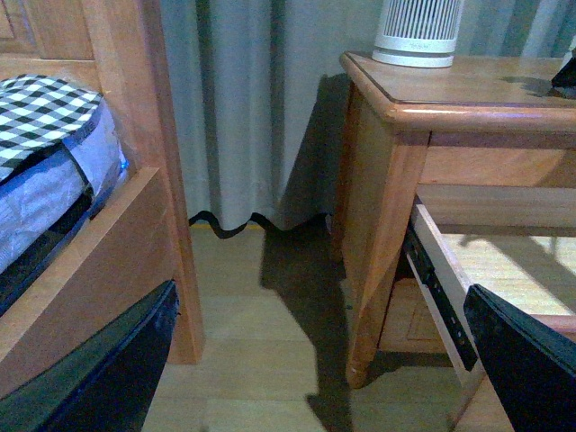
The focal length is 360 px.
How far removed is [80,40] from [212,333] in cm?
54.4

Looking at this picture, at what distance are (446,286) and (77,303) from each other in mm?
321

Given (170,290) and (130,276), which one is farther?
(130,276)

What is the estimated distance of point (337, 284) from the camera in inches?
33.76

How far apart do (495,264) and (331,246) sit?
51.9 centimetres

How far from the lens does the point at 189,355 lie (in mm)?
638

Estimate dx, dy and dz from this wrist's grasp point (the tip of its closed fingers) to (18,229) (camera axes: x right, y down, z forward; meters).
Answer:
(-0.212, -0.015, 0.167)

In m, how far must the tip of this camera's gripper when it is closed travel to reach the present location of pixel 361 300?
0.444

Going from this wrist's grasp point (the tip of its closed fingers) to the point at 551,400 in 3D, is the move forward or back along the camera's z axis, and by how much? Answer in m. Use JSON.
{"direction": "back", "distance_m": 0.029}

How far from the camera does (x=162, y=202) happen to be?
46.9cm

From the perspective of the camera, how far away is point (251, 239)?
1.012 metres

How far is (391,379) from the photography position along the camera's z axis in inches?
25.14

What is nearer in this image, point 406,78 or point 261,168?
point 406,78

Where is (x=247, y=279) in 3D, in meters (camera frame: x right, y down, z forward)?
(-0.098, 0.140, 0.865)

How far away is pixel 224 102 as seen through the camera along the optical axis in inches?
31.74

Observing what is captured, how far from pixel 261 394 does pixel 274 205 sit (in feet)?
1.666

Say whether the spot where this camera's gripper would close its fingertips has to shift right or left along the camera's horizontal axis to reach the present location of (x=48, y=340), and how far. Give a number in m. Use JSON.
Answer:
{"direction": "left", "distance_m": 0.172}

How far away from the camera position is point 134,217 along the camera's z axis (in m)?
0.383

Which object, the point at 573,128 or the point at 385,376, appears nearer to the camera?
the point at 573,128

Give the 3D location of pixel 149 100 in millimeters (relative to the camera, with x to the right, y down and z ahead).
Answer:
(-157, -138, 408)

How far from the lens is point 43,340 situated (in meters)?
0.238

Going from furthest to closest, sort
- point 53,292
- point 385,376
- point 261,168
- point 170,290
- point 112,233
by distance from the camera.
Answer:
point 261,168
point 385,376
point 112,233
point 53,292
point 170,290

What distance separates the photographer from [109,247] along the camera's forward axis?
0.328 metres

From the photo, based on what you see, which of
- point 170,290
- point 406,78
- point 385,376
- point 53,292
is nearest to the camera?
point 170,290

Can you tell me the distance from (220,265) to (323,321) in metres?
0.305

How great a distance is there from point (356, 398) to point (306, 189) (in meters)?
0.521

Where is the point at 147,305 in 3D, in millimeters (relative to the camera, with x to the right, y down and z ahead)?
(-34, 20, 86)
